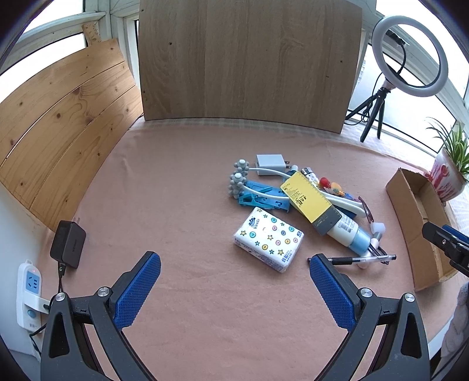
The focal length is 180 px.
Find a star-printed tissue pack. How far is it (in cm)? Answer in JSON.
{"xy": [268, 238], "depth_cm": 20.7}
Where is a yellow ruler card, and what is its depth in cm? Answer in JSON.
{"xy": [311, 199], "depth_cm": 24.0}
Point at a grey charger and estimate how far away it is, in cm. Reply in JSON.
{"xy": [270, 162], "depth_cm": 29.5}
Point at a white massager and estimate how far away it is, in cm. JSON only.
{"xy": [238, 179], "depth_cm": 24.1}
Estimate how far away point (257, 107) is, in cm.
40.2
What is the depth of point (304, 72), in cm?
32.7
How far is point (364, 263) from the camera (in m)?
0.20
